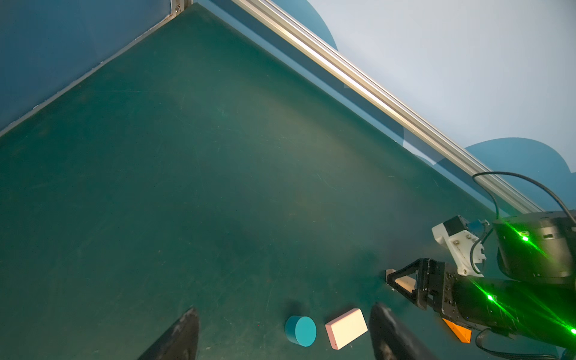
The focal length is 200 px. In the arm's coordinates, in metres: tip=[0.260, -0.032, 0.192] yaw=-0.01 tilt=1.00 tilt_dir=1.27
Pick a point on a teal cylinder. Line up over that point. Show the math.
Teal cylinder: at (298, 329)
Spot straight below the gripper: (220, 308)
Error right in the image ≈ 0.090 m
Error up in the image ≈ -0.021 m
Image right, in the arm's axes = (cos(yaw), sin(yaw)) = (cos(-0.01), sin(-0.01)) = (1.000, -0.010)
Image up, in the arm's axes = (-sin(yaw), cos(yaw)) = (0.010, 1.000)
Move = error right * image right + error up * image up = 0.090 * (1.000, -0.010) + (-0.021) * (0.010, 1.000) = (0.090, -0.022) m
Target = tip + move = (0.260, -0.032) + (0.090, -0.022) = (0.350, -0.054) m
Length of the move = sqrt(0.090^2 + (-0.022)^2) = 0.093 m
Lined up before the move (within 0.02 m)? 0.093 >= 0.02, so no
